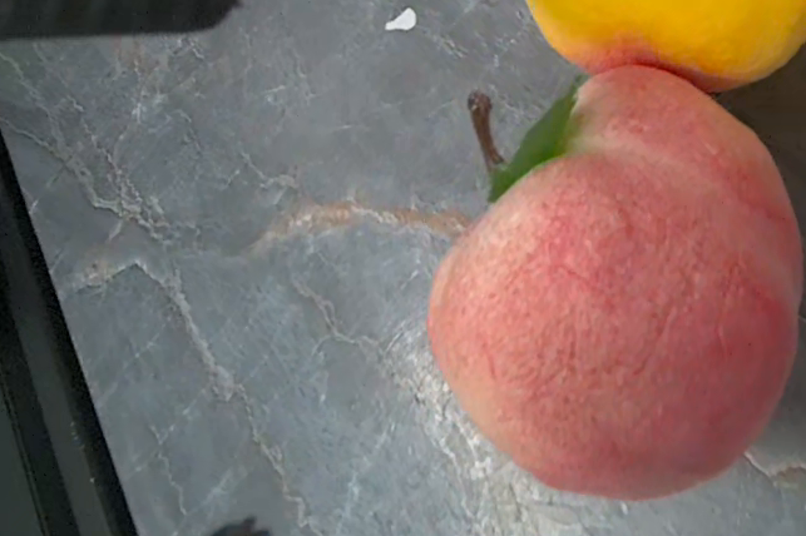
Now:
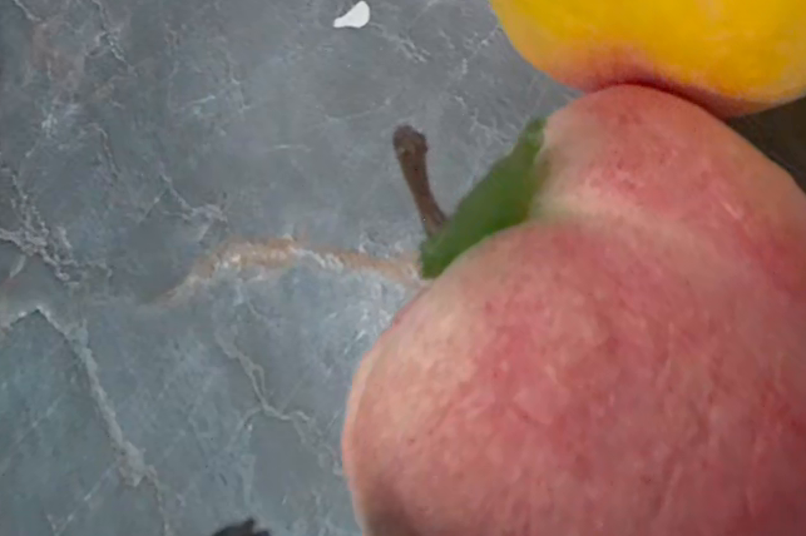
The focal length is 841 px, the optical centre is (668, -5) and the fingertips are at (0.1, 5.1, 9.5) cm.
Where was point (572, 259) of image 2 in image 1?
[601, 174]
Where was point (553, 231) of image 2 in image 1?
[586, 157]
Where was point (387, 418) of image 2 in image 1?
[473, 284]
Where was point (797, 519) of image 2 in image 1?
[753, 353]
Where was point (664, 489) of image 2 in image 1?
[664, 322]
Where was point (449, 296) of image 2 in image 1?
[515, 201]
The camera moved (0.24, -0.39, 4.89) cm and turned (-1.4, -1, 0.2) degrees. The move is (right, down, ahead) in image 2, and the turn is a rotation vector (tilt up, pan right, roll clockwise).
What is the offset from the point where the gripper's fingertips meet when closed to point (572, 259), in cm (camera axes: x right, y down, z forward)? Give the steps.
Match in image 1: (601, 174)
Lens distortion: small
Corrected for the turn = (601, 174) rotated by (1.4, 1, -0.2) degrees = (617, 153)
Shift in y = 153 - 259 = -106 px
Pixels from centre = 153 - (-5) = 158 px
Depth = (focal length · move down - pixels from centre · move ahead) / shift = (841 · (-0.39) - 158 · 4.89) / (-106) = (-327.99 - 772.62) / (-106) = -1100.61 / (-106) = 10.4 cm
Right of the camera ≈ -1.2 cm
Down from the camera ≈ 3.0 cm
From the fingertips = (right, down, depth) - fingertips = (-1.2, 3.0, 10.4) - (0.1, 5.1, 9.5) = (-1.3, -2.1, 0.9) cm
Would the fingertips close on that exact spot? no
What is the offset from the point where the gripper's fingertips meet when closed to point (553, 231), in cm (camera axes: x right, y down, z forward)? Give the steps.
Match in image 1: (586, 157)
Lens distortion: small
Corrected for the turn = (586, 157) rotated by (1.4, 1, -0.2) degrees = (602, 136)
Shift in y = 136 - 231 = -95 px
Pixels from centre = 136 - (-5) = 141 px
Depth = (focal length · move down - pixels from centre · move ahead) / shift = (841 · (-0.39) - 141 · 4.89) / (-95) = (-327.99 - 689.49) / (-95) = -1017.48 / (-95) = 10.7 cm
Right of the camera ≈ -1.5 cm
Down from the camera ≈ 2.8 cm
From the fingertips = (right, down, depth) - fingertips = (-1.5, 2.8, 10.7) - (0.1, 5.1, 9.5) = (-1.6, -2.3, 1.2) cm
Would the fingertips close on that exact spot? no
